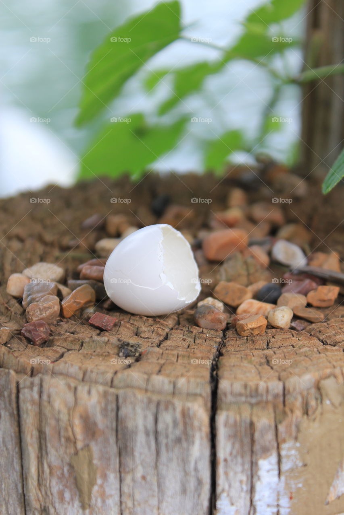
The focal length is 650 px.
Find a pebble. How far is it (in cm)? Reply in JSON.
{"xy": [224, 244], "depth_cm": 24.1}
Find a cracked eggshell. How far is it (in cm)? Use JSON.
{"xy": [152, 272], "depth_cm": 20.0}
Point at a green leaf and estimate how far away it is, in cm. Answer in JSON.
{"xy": [128, 147], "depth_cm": 29.7}
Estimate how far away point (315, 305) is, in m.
0.218
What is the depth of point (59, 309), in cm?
20.5
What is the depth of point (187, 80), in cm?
29.7
